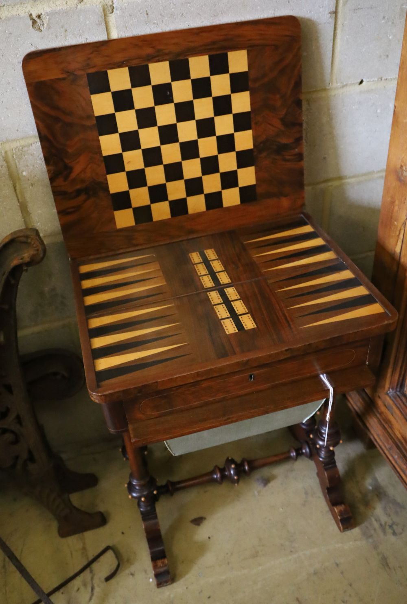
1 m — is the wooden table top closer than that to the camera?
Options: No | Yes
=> No
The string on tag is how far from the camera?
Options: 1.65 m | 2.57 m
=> 1.65 m
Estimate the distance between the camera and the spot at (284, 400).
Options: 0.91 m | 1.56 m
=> 1.56 m
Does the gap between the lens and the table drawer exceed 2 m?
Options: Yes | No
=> No
